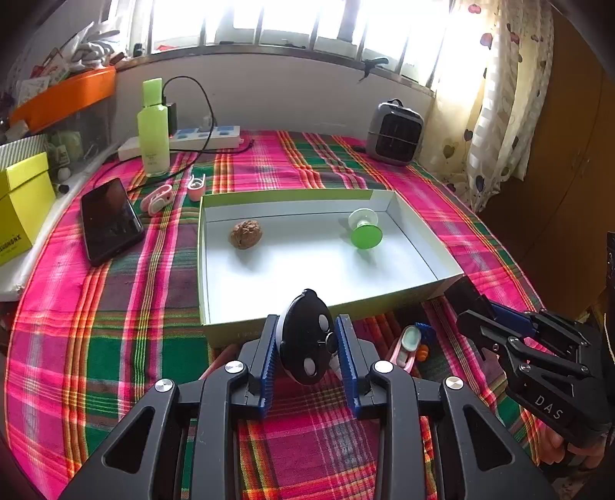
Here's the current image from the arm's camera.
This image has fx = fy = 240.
If the shallow box at pixel (x=419, y=235) were pushed sideways toward the image's nearest edge, would it go right or left?
right
If you counted objects on each side of the photo's vertical midline, which side's count, right or left, would include the shallow box at pixel (x=419, y=235)?
right
